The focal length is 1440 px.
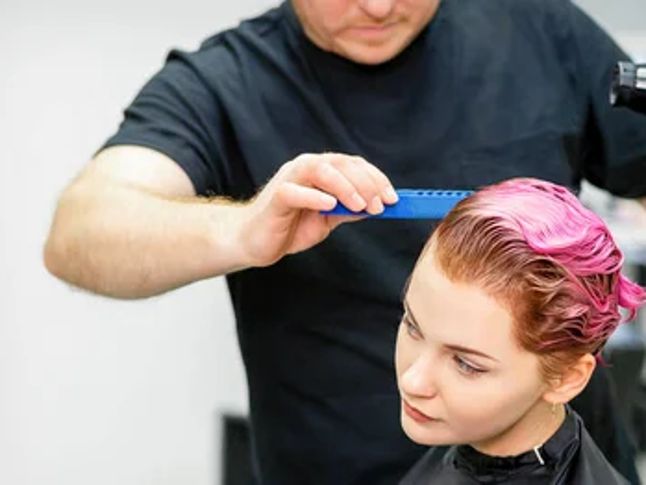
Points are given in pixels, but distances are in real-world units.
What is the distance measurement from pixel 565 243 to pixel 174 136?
651 mm

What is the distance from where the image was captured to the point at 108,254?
5.63 feet

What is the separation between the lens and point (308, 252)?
6.08 ft

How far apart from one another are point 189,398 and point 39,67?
3.24ft

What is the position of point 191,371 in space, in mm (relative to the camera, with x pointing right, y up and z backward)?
(-362, -355, -4000)

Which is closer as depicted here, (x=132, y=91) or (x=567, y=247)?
(x=567, y=247)

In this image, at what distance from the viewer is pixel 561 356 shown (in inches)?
54.1

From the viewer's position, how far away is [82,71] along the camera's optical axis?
3.86 meters

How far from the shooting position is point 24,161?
12.7 ft

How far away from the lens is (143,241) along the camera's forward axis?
1.67 metres

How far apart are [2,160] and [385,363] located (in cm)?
227

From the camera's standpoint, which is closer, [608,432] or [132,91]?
[608,432]

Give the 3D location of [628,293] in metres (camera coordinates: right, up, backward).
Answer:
(0.30, -0.05, -1.41)

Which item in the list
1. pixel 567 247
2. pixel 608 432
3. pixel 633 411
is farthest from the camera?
pixel 633 411

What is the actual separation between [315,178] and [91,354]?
2625mm

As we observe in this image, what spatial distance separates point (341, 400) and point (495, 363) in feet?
1.78

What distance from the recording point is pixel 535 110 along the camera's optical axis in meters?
1.94

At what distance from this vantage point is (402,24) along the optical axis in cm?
188

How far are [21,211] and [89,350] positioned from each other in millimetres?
419

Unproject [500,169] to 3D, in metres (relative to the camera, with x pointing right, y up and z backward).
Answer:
(0.24, 0.10, -1.90)

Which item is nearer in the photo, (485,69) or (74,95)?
(485,69)

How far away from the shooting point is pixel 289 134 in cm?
191

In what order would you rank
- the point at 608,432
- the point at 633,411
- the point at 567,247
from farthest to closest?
the point at 633,411 → the point at 608,432 → the point at 567,247
